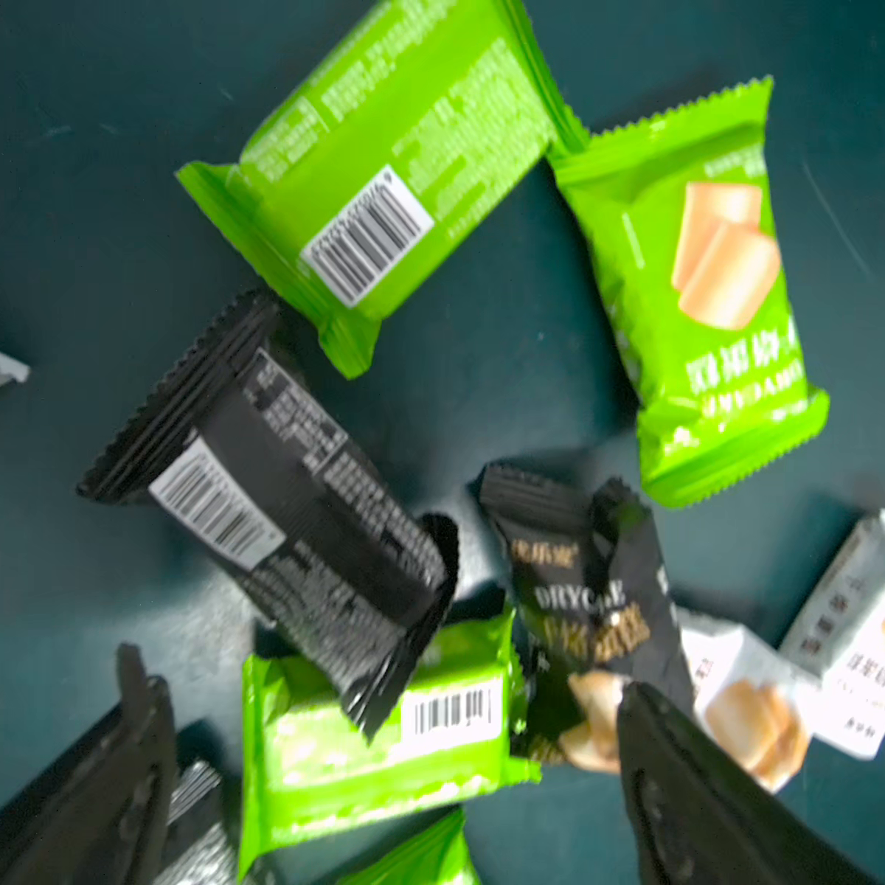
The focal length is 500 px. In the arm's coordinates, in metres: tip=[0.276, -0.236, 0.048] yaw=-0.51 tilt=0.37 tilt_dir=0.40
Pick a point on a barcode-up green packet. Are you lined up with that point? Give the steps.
Barcode-up green packet: at (389, 735)
Where the gripper would land: (385, 669)
Offset right in the image ≈ 0.002 m
Offset up in the image ≈ -0.023 m
Image right, in the arm's axes = (cos(yaw), sin(yaw)) = (cos(-0.51), sin(-0.51)) = (0.873, -0.488)
Image up, in the arm's axes = (-sin(yaw), cos(yaw)) = (0.488, 0.873)
Move = offset right × image right + offset up × image up = 0.002 × (0.873, -0.488) + (-0.023) × (0.488, 0.873) = (-0.009, -0.021) m
Target = tip + move = (0.276, -0.236) + (-0.009, -0.021) = (0.267, -0.257) m
Distance to move = √((-0.009)² + (-0.021)²) = 0.023 m
Lined up (within 0.02 m)? 0.023 ≥ 0.02, so no
